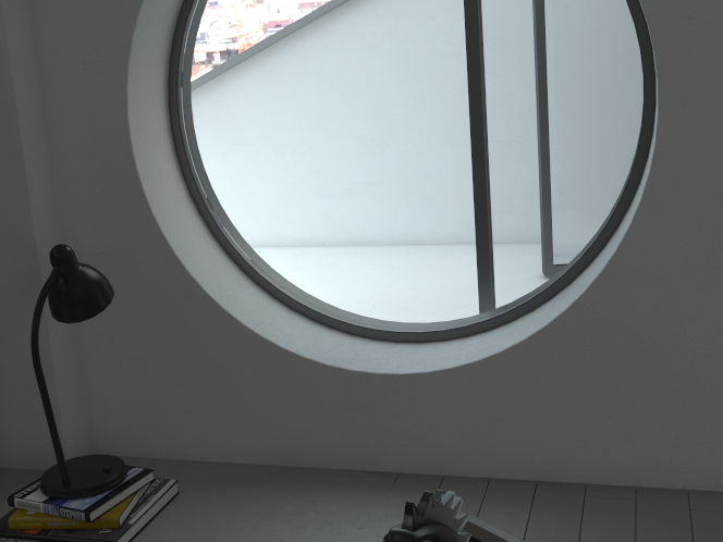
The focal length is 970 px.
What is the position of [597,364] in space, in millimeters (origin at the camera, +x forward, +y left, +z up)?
(2580, -624, -246)

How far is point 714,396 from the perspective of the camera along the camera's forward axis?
2516 mm

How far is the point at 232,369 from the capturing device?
2.89m

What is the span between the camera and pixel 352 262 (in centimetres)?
2276

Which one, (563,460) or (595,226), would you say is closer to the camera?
(563,460)

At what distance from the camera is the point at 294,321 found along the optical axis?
118 inches

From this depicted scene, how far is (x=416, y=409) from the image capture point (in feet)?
9.03

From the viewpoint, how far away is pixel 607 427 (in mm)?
2615

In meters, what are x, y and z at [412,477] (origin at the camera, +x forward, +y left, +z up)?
(2.78, -0.14, -0.59)

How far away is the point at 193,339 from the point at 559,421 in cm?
109

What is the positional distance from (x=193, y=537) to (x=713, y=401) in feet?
4.57

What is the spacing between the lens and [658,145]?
2406 mm

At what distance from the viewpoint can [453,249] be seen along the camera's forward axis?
74.9 feet

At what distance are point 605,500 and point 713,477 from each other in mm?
288

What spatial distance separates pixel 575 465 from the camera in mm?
2665

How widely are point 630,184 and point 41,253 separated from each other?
1714 mm

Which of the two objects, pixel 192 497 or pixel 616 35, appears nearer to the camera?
pixel 192 497

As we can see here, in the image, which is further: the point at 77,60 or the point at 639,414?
the point at 77,60

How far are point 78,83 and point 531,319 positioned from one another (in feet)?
4.87

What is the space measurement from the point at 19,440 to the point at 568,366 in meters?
1.69

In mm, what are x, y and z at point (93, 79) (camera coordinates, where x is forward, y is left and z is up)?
(2784, 783, 557)

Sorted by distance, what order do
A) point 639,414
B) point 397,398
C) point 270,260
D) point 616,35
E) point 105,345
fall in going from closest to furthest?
point 639,414
point 397,398
point 105,345
point 270,260
point 616,35

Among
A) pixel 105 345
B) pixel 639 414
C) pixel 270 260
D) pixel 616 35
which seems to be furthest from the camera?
pixel 616 35
